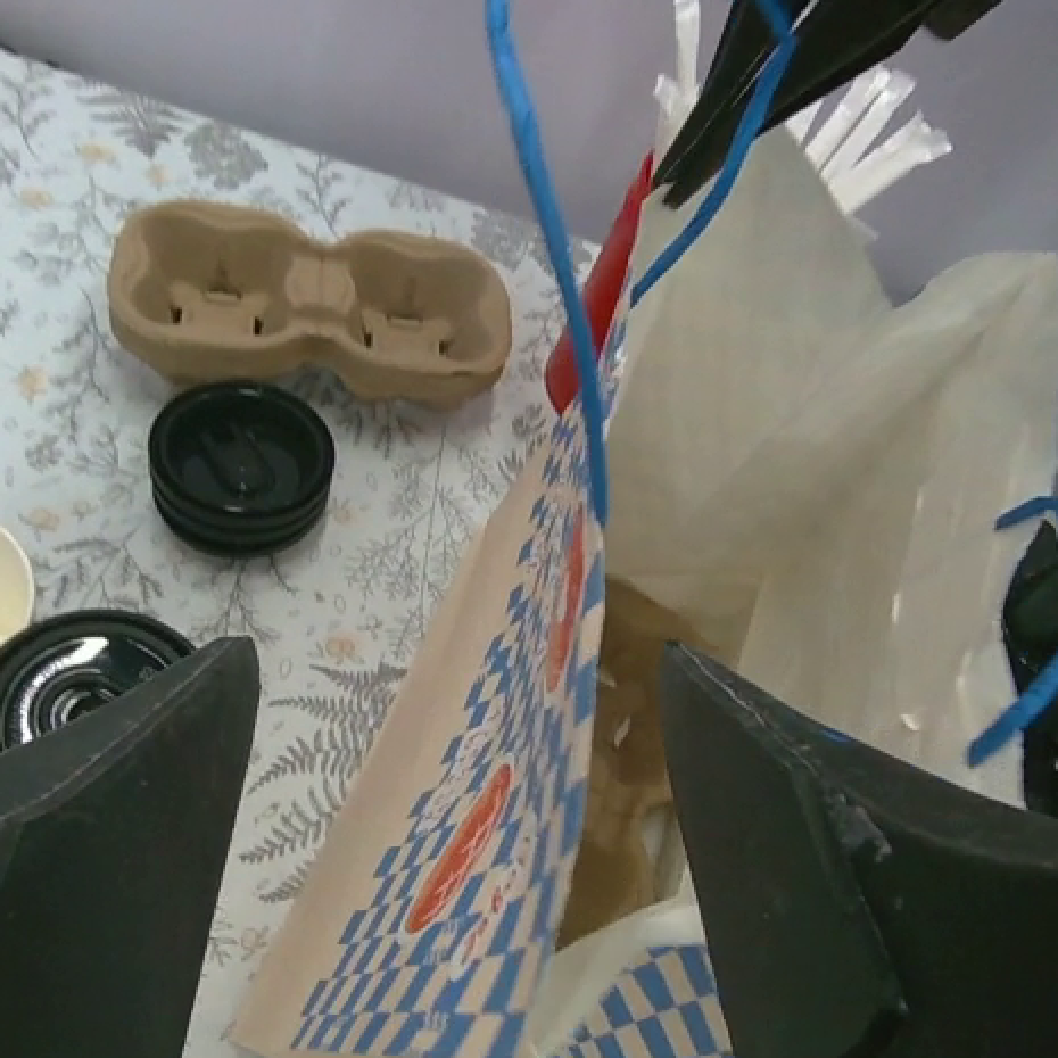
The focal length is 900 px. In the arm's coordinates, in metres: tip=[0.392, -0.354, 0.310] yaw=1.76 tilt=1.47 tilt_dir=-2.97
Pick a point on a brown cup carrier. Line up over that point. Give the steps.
Brown cup carrier: pixel (221, 294)
Going straight down, the gripper lands at: (318, 953)
Offset right in the picture ≈ -0.093 m
Offset up in the picture ≈ 0.340 m
Picture right, in the arm's axes = (cos(yaw), sin(yaw)) = (cos(1.76), sin(1.76)) = (-0.188, 0.982)
Picture up, in the arm's axes = (-sin(yaw), cos(yaw)) = (-0.982, -0.188)
Move = offset right · picture right + offset up · picture up = -0.093 · (-0.188, 0.982) + 0.340 · (-0.982, -0.188) = (-0.316, -0.155) m
Goal = tip + move = (0.392, -0.354) + (-0.316, -0.155) = (0.076, -0.509) m
Distance to move = √((-0.316)² + (-0.155)²) = 0.352 m
Lined up already (within 0.02 m)? 0.352 ≥ 0.02, so no
